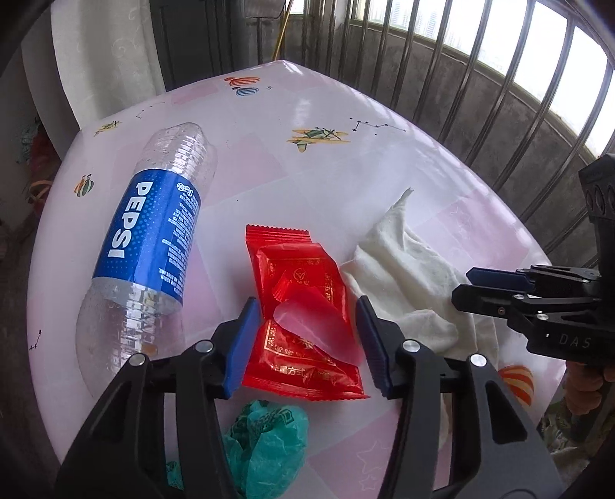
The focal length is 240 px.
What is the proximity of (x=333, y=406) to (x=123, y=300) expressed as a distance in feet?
0.408

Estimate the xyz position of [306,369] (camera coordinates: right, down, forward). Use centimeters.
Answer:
(-0.2, 6.2, 10.5)

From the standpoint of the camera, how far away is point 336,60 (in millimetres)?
1059

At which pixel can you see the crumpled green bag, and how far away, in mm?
(265,433), 64 mm

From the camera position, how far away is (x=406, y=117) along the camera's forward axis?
903mm

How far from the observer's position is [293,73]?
1.303 ft

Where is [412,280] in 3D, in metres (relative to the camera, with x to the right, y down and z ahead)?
(0.066, 0.023, 0.140)

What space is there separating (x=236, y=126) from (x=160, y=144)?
147mm

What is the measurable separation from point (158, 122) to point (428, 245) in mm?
403

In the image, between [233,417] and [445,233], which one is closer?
[233,417]

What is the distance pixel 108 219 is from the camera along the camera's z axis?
172mm

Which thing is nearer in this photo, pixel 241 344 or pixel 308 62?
pixel 241 344

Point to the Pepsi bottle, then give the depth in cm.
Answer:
(153, 238), 10.2 cm

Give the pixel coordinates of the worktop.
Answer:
[346,114]

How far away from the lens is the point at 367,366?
12.5 cm

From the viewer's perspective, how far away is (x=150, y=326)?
9.1 centimetres

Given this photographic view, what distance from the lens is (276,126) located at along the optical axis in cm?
26.1

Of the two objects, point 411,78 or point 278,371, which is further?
point 411,78

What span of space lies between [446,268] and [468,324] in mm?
44

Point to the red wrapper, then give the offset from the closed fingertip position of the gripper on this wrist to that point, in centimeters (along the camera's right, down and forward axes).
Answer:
[303, 303], offset (-0.3, -0.4, -0.9)

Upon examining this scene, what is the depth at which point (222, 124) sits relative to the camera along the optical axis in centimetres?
26.5
